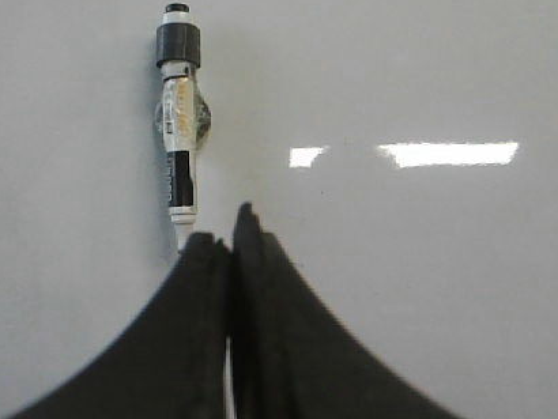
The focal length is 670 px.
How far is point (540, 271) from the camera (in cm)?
36.0
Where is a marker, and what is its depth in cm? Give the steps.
Position in the image: (178, 124)
Endpoints: (168, 5), (196, 214)
Apparent span = √((196 − 168)² + (214 − 5)²) = 211 px
Actual span ≈ 11.3 cm
Depth = focal length × actual span / apparent span = 670 × 11.3 / 211 = 35.9 cm
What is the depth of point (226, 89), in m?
0.377
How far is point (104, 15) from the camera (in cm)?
38.5
